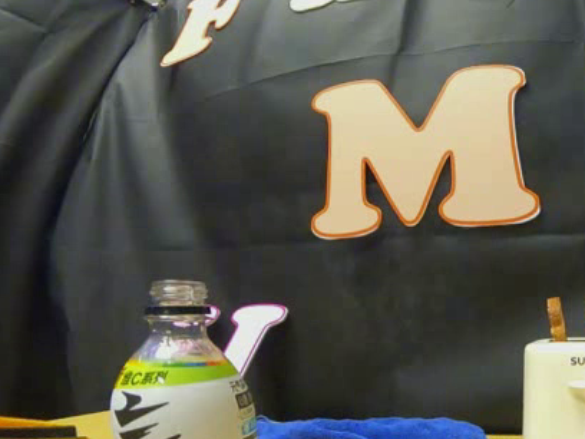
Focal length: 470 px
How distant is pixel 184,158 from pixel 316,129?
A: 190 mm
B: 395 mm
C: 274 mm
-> B: 395 mm
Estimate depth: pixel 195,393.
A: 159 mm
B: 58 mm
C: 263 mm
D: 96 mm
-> A: 159 mm
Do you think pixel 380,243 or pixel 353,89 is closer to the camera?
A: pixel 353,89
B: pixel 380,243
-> B: pixel 380,243
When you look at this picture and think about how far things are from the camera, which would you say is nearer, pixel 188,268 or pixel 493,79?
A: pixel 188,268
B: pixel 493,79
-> B: pixel 493,79
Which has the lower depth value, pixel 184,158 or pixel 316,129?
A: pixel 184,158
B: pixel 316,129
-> B: pixel 316,129
